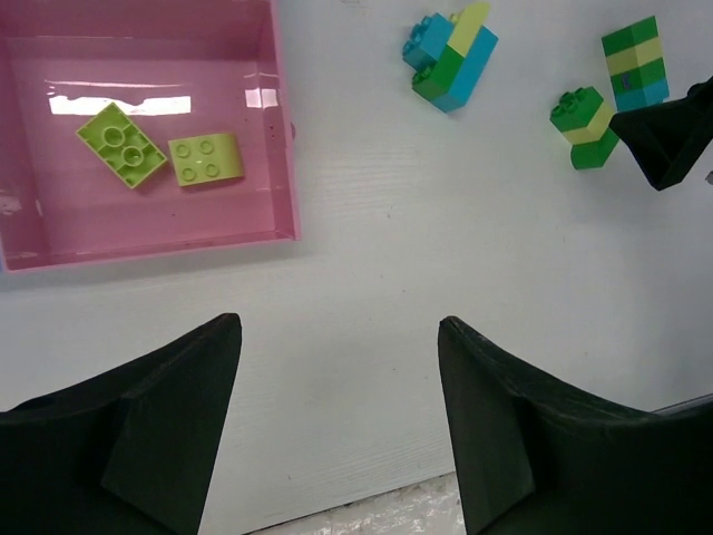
* **axial distance tip to the pink tray at <192, 67> (millimetres):** 229
* **the dark green lego at <577, 106> from gripper fingertips (millimetres):** 360
* **fingertip-to-pink tray at <192, 67> lateral offset (millimetres; count right as positive):** -110
